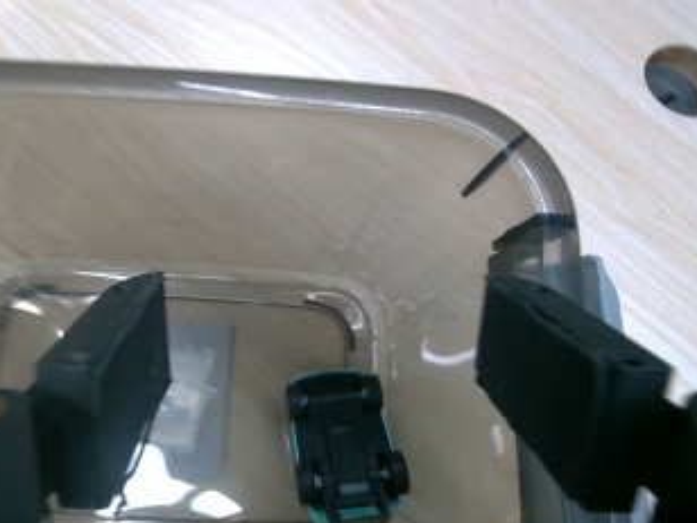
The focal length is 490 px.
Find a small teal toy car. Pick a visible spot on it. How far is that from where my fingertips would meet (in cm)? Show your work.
Where the fingertips would meet: pixel (318, 300), depth ≈ 11.2 cm
Small teal toy car: pixel (345, 447), depth ≈ 18.8 cm
Forward = object depth − fingertip depth = 18.8 − 11.2 = 7.6 cm
Right of the fingertips ≈ 1.6 cm
Down from the fingertips ≈ 6.1 cm
Straight-line distance = √(forward² + right² + down²) = √(7.6² + 1.6² + 6.1²) = 9.9 cm
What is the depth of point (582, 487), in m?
0.07
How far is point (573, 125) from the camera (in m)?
0.28
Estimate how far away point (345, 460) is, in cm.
18.5
